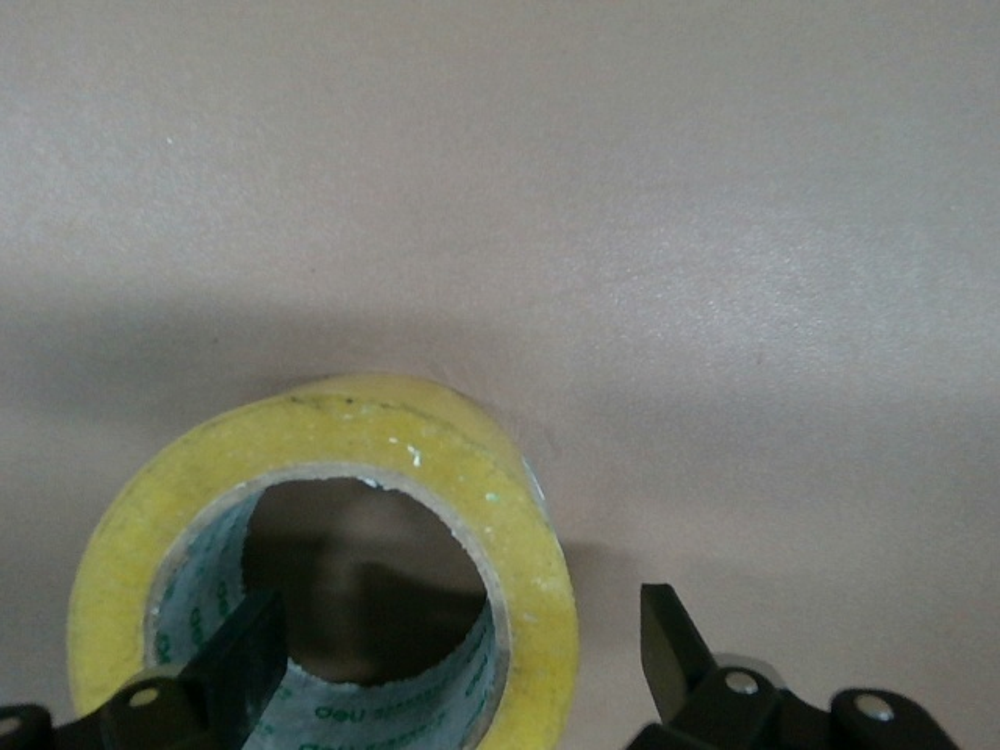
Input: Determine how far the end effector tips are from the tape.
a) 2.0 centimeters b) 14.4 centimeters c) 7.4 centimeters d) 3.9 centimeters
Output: c)
